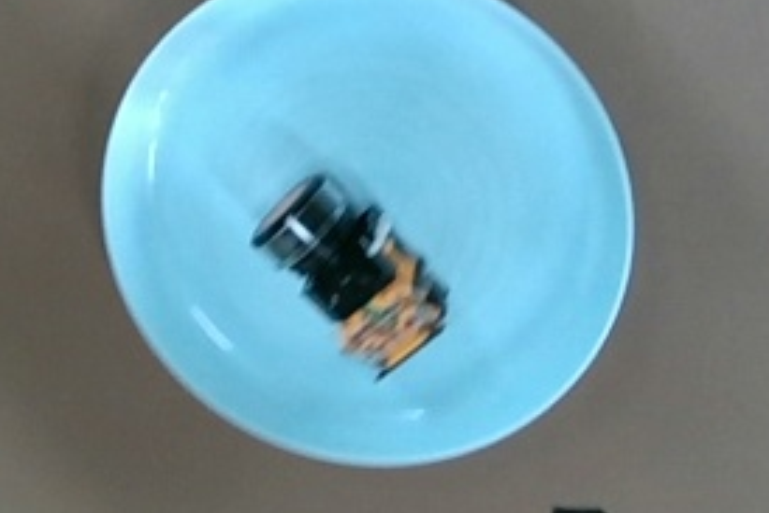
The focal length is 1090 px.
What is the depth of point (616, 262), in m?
0.363
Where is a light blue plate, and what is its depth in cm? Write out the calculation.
Pixel: (383, 77)
Edges: (180, 24), (555, 399)
Apparent size = sqrt((555 - 180)^2 + (399 - 24)^2) = 530 px
Actual size: about 18.4 cm
Depth = focal length * actual size / apparent size = 1090 * 18.4 / 530 = 37.8 cm
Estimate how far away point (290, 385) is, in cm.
41.5
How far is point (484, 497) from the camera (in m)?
0.417
